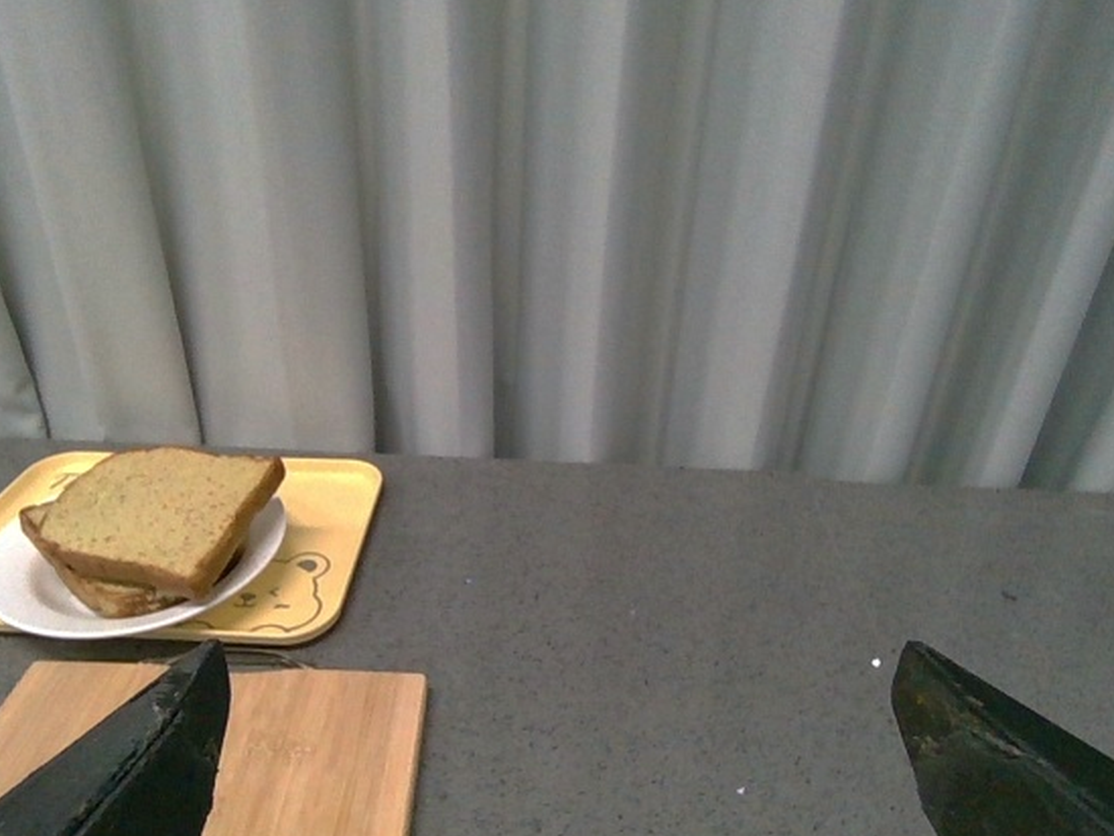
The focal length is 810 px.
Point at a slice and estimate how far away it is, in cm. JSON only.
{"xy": [159, 516], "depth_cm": 51.6}
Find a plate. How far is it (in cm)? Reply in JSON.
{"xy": [23, 591], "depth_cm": 52.0}
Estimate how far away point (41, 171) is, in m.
0.602
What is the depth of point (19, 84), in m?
0.572
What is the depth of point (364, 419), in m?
0.723
